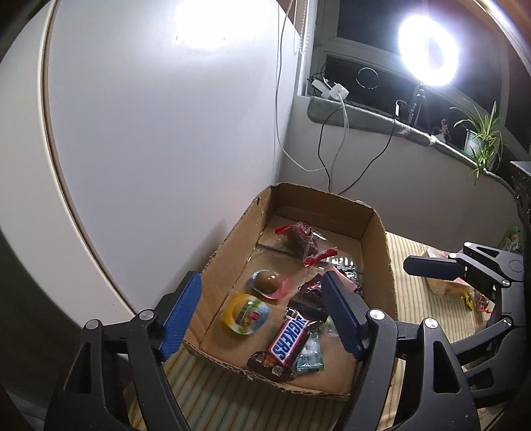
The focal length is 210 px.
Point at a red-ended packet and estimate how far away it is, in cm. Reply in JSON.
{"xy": [305, 241], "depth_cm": 24.7}
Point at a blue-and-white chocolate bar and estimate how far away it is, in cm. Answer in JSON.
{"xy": [294, 333], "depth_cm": 15.5}
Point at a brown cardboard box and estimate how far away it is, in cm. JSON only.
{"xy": [352, 226], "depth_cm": 29.8}
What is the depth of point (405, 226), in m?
0.627
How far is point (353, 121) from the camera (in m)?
0.511
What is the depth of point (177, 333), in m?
0.074
